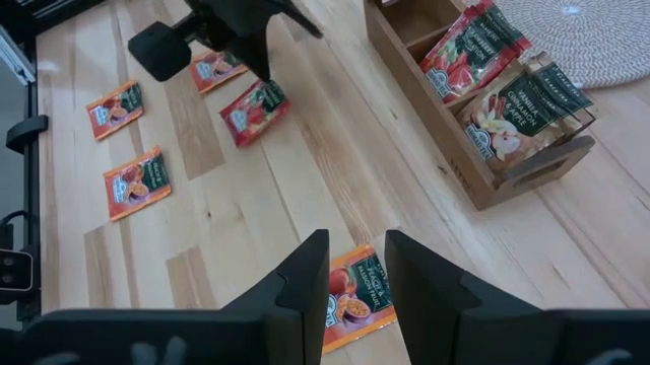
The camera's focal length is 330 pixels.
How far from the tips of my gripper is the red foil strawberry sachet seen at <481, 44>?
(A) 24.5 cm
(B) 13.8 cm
A
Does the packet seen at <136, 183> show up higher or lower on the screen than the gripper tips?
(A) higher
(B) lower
A
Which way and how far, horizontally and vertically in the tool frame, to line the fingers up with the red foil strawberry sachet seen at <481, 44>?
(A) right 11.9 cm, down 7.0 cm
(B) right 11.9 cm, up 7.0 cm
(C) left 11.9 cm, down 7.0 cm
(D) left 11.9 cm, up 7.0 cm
B
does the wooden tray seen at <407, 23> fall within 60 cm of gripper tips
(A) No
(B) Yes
B
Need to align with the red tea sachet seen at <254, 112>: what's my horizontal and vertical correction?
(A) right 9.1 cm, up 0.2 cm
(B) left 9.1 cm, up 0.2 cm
B
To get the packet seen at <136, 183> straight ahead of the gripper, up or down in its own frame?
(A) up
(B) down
B
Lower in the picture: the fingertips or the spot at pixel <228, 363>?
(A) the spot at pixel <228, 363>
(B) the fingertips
A
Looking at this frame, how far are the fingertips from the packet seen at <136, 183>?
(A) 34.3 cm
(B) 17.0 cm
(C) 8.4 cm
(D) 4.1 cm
A
